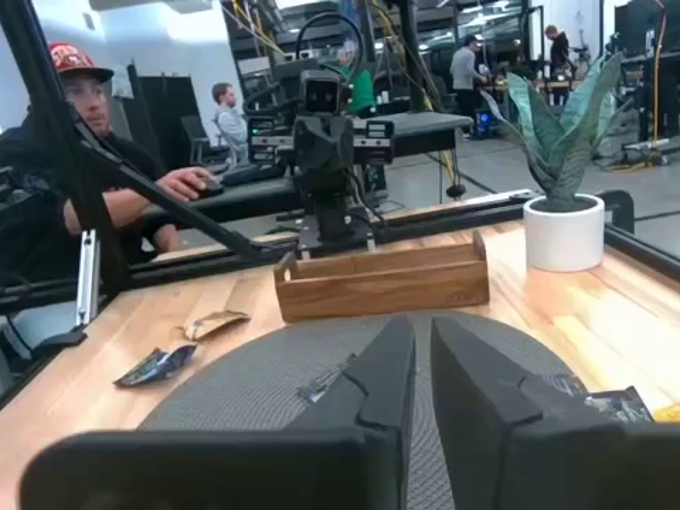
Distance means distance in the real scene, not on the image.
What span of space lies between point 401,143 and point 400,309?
2.018ft

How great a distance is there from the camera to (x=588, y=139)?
488 mm

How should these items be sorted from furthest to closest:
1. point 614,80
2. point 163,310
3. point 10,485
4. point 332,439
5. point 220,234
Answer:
point 220,234, point 163,310, point 614,80, point 10,485, point 332,439

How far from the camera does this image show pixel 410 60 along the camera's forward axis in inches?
57.13

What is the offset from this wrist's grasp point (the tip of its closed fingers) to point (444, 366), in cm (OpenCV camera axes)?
(0.1, 0.3, -1.6)

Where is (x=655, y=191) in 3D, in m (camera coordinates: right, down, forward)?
(2.527, -0.506, 3.449)

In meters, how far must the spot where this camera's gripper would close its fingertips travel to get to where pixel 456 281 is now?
0.409

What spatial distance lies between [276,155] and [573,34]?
5328mm

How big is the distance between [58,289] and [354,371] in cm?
84.2

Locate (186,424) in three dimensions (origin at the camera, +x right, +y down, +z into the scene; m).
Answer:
(-0.131, 0.145, 0.404)

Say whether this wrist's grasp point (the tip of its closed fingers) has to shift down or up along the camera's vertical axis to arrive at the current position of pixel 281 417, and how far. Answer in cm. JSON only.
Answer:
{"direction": "down", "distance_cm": 11.6}

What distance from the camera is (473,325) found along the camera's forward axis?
463 millimetres

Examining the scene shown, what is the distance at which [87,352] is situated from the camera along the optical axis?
1.916ft

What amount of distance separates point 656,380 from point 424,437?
0.623 feet

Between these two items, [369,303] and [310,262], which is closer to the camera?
[369,303]

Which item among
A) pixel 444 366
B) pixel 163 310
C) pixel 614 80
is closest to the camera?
pixel 444 366

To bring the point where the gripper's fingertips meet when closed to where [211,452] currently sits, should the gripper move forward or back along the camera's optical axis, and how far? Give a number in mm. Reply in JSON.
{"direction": "back", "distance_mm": 73}

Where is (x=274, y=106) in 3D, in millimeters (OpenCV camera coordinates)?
(-82, -188, 594)

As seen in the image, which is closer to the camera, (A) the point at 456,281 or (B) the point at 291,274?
(A) the point at 456,281

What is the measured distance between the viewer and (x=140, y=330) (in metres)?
0.612

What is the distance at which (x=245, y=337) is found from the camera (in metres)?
0.537

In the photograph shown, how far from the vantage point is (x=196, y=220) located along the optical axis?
29.24 inches

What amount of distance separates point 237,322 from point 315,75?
1.051 ft

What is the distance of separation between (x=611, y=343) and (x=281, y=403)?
0.983 ft

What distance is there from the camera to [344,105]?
0.596 metres

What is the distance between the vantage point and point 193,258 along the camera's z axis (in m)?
0.813

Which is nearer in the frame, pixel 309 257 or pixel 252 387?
pixel 252 387
